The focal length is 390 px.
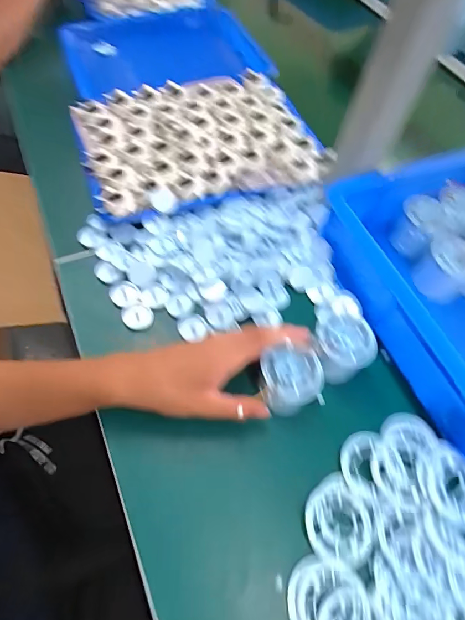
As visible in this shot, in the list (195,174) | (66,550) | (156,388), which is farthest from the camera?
(195,174)

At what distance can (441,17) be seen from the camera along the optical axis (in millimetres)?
333

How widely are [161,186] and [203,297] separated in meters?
0.160

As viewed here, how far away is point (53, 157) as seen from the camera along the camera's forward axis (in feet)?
2.485

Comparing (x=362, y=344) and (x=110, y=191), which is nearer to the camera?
(x=362, y=344)

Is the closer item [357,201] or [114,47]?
[357,201]

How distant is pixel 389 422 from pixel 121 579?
1.095 feet

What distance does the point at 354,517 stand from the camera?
349 mm

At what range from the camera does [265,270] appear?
46.3 centimetres

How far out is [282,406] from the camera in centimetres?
38.6

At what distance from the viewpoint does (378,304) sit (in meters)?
0.447

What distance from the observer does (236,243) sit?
471mm

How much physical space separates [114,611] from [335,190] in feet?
1.714

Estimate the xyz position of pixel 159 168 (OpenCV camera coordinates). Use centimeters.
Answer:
(-9.8, -19.0, 51.3)

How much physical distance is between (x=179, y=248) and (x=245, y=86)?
327 millimetres

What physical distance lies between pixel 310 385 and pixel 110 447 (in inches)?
7.78

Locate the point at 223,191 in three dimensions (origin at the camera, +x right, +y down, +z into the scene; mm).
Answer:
(-12, -156, 511)

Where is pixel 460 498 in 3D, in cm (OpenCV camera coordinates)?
(19.9, 16.4, 35.2)

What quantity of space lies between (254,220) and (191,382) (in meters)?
0.252

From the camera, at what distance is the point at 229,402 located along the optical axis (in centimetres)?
34.6

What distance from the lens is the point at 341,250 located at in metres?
0.468

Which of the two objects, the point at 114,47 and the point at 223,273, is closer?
the point at 223,273

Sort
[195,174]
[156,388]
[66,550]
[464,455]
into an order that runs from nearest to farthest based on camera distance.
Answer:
[156,388]
[464,455]
[66,550]
[195,174]
